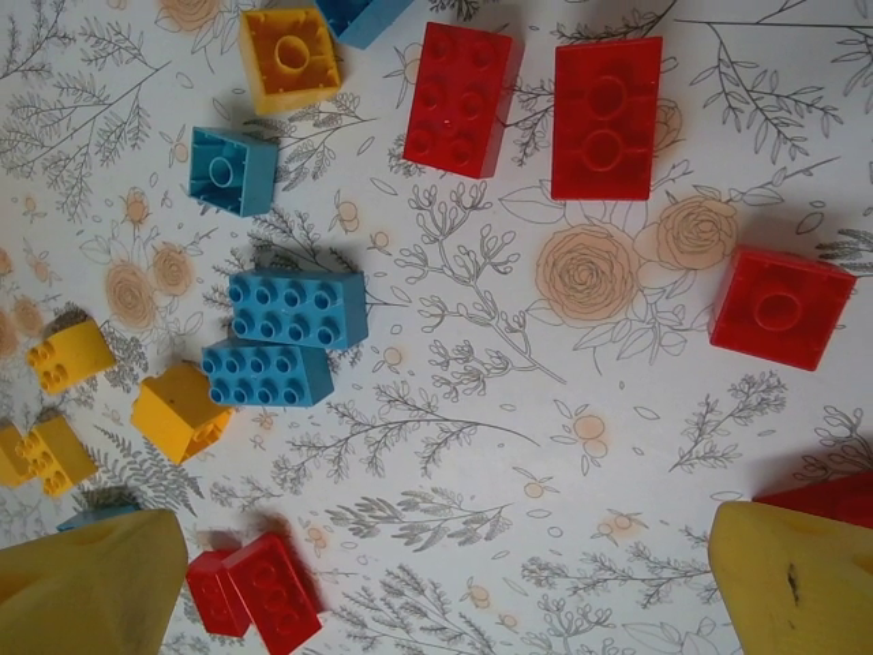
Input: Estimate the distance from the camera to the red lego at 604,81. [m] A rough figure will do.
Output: about 0.16 m
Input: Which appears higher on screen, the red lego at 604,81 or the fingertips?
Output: the red lego at 604,81
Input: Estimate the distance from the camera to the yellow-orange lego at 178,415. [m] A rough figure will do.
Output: about 0.28 m
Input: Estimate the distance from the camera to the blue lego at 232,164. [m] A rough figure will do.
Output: about 0.23 m
